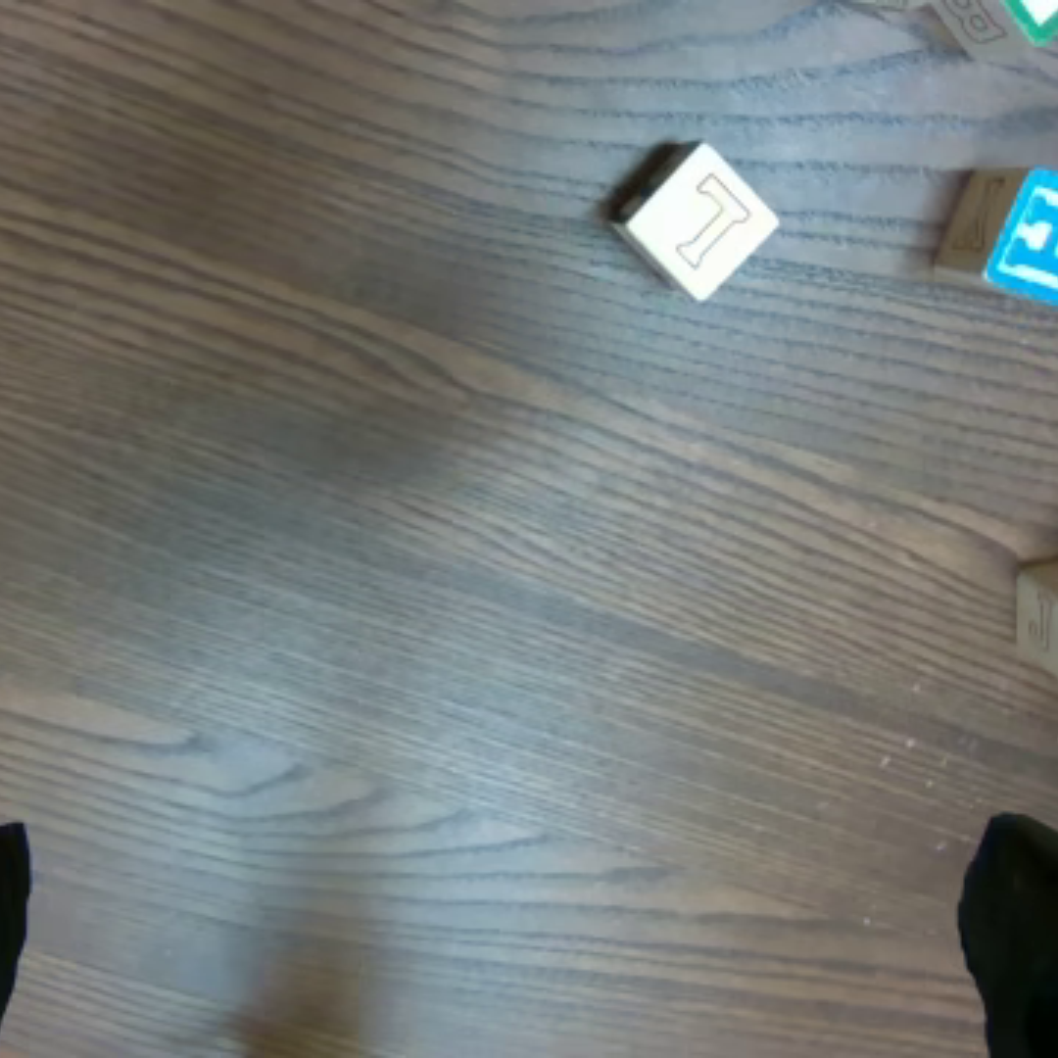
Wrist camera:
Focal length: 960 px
Operator: Suppose the picture is reflected across a vertical line. Would the bright blue printed cube at (1035,221) then sit to the left or right of the white cube at (697,221)?
Robot: Left
Operator: Starting from the middle of the photo, should the arm slide right or left to avoid the white cube at (697,221)?
Robot: Left
Operator: Dragging the bright blue printed cube at (1035,221) to the left in the image: toward the centre or away from the centre?
Robot: Toward the centre
